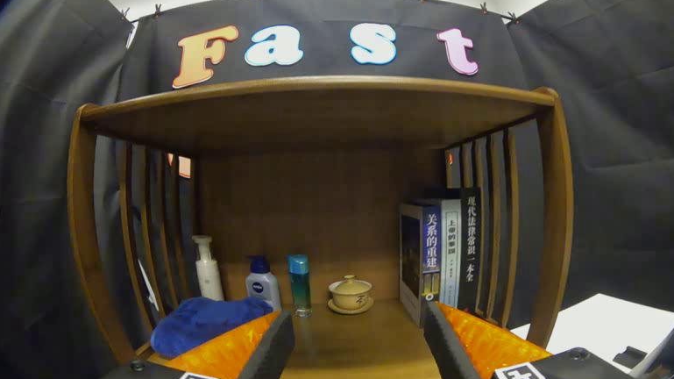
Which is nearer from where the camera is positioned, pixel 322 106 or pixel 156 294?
pixel 322 106

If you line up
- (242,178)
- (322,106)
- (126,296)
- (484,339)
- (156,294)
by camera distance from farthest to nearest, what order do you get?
(126,296) → (242,178) → (156,294) → (322,106) → (484,339)

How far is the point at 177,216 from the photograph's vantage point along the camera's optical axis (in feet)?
1.53

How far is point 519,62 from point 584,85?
0.36 meters

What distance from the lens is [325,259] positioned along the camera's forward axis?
577 mm

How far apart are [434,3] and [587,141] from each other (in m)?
1.01

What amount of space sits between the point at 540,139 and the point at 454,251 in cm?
23.5

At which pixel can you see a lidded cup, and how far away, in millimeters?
(350, 294), 488 millimeters

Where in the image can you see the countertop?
[356,360]

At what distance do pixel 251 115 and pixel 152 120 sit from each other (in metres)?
0.12

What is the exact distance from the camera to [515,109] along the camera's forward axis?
0.905 feet

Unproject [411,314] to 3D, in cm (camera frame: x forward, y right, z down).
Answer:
(47.3, 13.5, 26.6)

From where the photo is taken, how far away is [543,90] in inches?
10.20

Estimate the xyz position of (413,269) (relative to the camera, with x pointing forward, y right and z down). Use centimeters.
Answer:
(47.1, 13.2, 16.1)

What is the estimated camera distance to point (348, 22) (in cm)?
98.0

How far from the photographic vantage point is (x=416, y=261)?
45.6 centimetres

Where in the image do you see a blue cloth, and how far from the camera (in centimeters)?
(205, 320), 36.5 centimeters

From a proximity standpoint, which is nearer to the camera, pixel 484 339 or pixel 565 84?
pixel 484 339

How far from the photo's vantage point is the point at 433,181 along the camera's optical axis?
1.943ft

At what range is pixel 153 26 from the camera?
2.985 feet

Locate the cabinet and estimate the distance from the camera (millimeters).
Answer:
(321, 123), 357 millimeters
